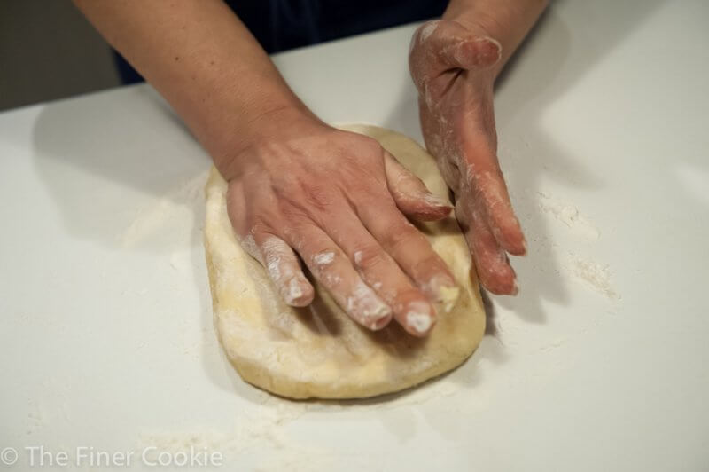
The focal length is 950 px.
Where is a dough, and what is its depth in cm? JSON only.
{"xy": [322, 325], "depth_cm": 66.5}
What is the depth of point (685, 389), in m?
0.640
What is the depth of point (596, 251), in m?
0.716
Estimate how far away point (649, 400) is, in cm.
63.7
